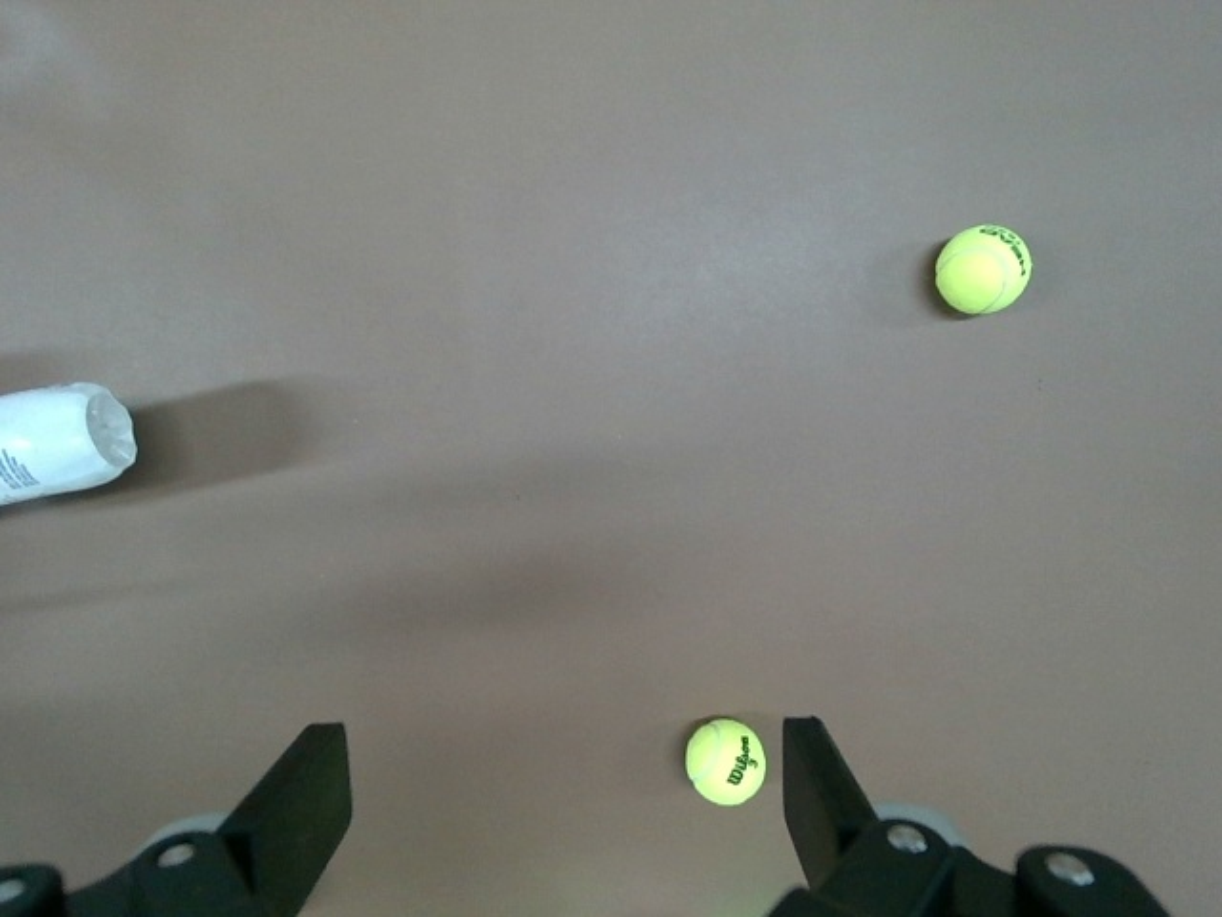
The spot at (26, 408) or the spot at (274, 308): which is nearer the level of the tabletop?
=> spot at (274, 308)
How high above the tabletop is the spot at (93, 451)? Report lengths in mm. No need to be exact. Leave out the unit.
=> 92
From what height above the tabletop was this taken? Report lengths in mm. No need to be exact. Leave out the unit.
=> 622
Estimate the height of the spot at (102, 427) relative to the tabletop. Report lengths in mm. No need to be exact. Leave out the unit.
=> 77
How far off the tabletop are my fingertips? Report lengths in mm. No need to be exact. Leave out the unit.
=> 470
